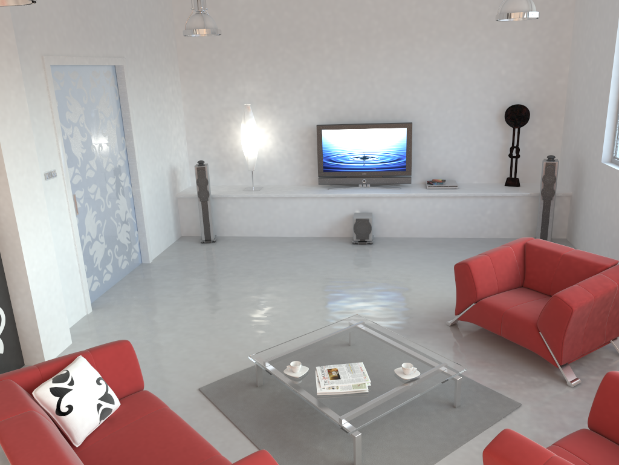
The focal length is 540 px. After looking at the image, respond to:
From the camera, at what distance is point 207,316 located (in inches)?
213

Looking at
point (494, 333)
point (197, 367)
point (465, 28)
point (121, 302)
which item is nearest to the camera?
point (197, 367)

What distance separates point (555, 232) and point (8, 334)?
259 inches

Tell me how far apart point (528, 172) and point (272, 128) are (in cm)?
379

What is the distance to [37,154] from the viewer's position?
4.77 m

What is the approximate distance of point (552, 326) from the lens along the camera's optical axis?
4.02m

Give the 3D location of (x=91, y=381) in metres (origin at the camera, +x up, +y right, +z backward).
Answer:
(-0.89, -1.30, -3.20)

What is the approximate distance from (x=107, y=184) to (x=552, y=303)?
478 centimetres

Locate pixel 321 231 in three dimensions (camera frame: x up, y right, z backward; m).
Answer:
(0.01, 0.18, -7.79)

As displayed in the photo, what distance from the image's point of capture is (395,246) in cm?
726

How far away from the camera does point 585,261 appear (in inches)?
177

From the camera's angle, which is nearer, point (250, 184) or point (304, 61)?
point (304, 61)

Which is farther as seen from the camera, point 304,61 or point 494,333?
point 304,61

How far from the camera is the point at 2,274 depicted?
4.35 meters

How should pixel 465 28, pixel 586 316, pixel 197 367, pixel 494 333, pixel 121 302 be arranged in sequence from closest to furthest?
pixel 586 316, pixel 197 367, pixel 494 333, pixel 121 302, pixel 465 28

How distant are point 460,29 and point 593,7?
1.62 meters

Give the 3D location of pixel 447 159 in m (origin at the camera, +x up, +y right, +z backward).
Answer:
(1.06, 2.01, -7.82)

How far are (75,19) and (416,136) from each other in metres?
4.65

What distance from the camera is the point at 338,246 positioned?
7.36 meters

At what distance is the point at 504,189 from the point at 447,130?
1.16m

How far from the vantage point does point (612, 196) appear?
5808 millimetres

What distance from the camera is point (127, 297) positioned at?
19.5 feet
